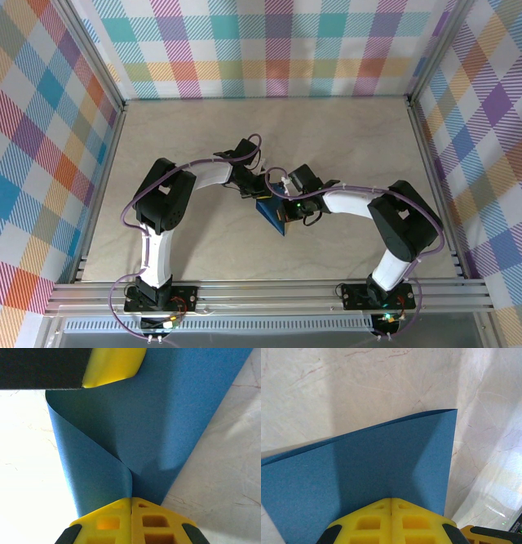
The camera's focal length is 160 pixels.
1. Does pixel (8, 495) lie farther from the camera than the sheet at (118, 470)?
yes
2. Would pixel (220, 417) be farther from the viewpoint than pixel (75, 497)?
no
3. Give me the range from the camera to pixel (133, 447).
8.7 centimetres
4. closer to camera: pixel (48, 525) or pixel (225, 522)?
pixel (225, 522)
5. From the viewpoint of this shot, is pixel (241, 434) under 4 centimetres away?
no
